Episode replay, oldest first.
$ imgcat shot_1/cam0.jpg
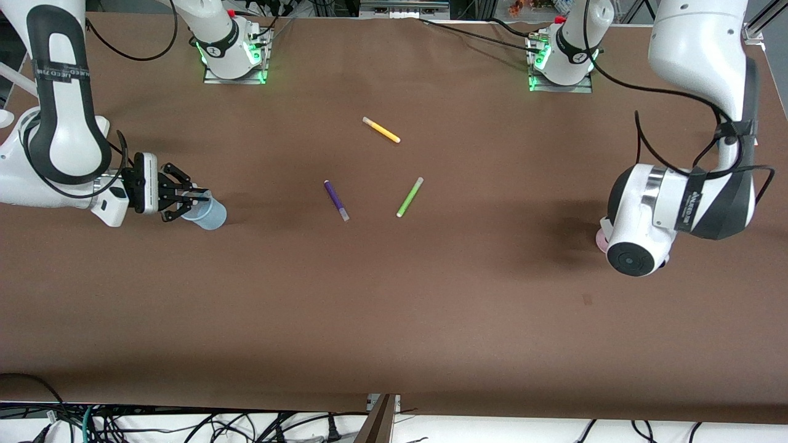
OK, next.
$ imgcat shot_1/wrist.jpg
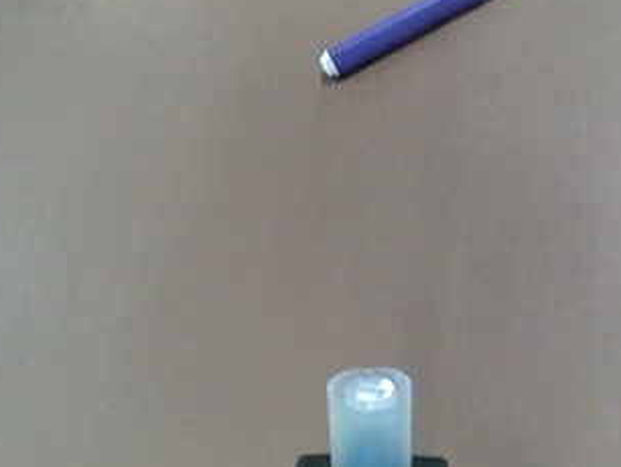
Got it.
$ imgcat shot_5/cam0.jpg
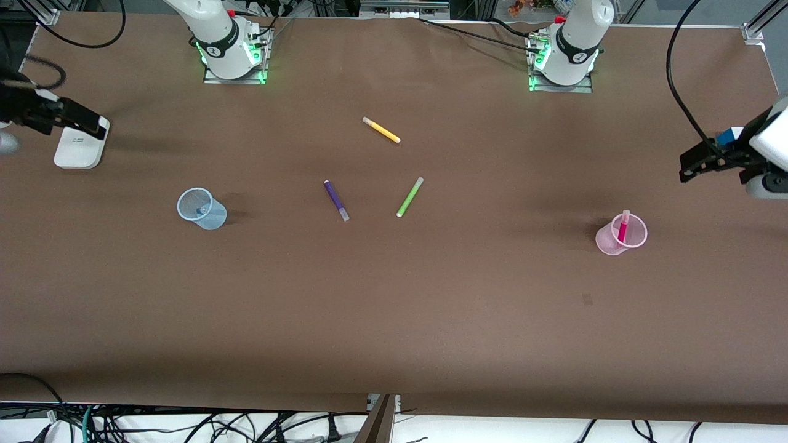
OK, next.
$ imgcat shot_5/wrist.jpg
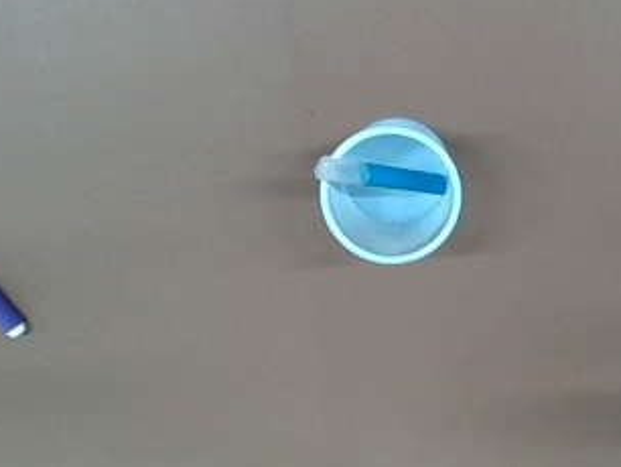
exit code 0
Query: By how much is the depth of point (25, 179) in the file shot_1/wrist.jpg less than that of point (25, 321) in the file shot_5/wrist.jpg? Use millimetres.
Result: 183 mm.
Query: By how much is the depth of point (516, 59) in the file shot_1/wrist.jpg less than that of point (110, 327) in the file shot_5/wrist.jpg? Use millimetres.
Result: 265 mm.
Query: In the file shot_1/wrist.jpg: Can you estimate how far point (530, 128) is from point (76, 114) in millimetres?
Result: Roughly 275 mm.
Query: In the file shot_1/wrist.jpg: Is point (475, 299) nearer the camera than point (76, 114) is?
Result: Yes.
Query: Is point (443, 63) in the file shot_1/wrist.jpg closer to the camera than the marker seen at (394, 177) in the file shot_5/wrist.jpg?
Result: Yes.
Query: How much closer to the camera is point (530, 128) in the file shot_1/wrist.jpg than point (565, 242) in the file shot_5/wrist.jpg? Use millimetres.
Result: 212 mm.
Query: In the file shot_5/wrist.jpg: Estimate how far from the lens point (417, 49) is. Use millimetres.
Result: Roughly 565 mm.
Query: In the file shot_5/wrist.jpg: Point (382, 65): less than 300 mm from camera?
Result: No.
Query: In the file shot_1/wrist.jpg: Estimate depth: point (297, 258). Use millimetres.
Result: Roughly 385 mm.
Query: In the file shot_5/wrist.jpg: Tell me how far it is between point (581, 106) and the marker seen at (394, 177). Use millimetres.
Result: Roughly 152 mm.
